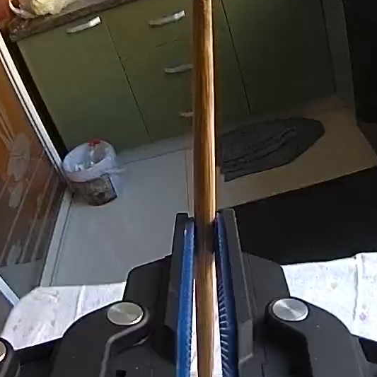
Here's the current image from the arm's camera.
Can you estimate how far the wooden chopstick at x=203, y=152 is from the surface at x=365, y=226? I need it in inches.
53.9
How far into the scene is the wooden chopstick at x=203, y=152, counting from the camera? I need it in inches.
4.9
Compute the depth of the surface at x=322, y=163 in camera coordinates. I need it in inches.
66.6
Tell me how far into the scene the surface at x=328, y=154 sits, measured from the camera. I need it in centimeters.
171.4
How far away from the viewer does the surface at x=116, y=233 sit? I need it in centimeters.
174.6
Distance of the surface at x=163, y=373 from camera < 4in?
Yes.
